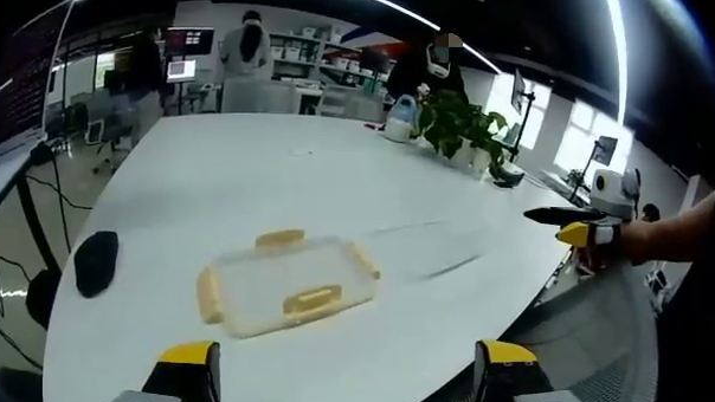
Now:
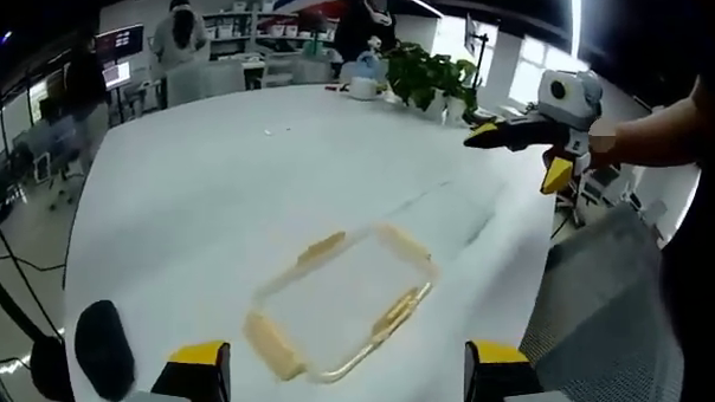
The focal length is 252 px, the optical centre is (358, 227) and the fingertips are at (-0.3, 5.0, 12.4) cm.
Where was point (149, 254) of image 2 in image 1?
[155, 214]
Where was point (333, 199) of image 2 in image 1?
[316, 212]
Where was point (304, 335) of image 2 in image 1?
[237, 297]
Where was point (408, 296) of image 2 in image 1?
[328, 290]
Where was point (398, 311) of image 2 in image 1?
[313, 299]
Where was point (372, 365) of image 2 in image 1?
[278, 338]
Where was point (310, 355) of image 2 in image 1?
[233, 312]
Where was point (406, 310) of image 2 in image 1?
[327, 305]
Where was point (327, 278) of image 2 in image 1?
[276, 265]
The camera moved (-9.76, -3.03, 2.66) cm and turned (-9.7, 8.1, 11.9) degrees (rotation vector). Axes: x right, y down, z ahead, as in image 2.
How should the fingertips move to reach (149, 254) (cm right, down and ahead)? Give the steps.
Same point in image 1: (155, 214)
Lens distortion: too large to triangulate
Depth ≈ 22.0 cm
Right of the camera ≈ -24.7 cm
Down from the camera ≈ 3.2 cm
Offset = (right, down, depth) - fingertips = (-24.7, 3.2, 22.0) - (-0.3, 5.0, 12.4) = (-24.4, -1.8, 9.6) cm
If I closed now, would that point be between the fingertips? no
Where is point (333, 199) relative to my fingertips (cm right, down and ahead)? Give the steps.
Same point in image 1: (316, 212)
Lens distortion: small
Without the rotation = (316, 212) rotated by (9.7, -8.1, -11.9) degrees = (270, 181)
Disparity in x = 270 - 333 = -63 px
Pixels from centre = 270 - 358 = -88 px
Depth = (focal length × move right - pixels from centre × move ahead) / disparity = (252 × (-9.76) - (-88) × 2.66) / (-63) = (-2459.52 - (-234.08)) / (-63) = -2225.44 / (-63) = 35.3 cm
Right of the camera = (x - centre x) × depth / focal length = (333 - 358) × 35.3 / 252 = -3.5 cm
Down from the camera = (y - centre y) × depth / focal length = (199 - 227) × 35.3 / 252 = -3.9 cm
Offset = (right, down, depth) - fingertips = (-3.5, -3.9, 35.3) - (-0.3, 5.0, 12.4) = (-3.2, -8.9, 22.9) cm
If I closed now, would that point be between the fingertips? no
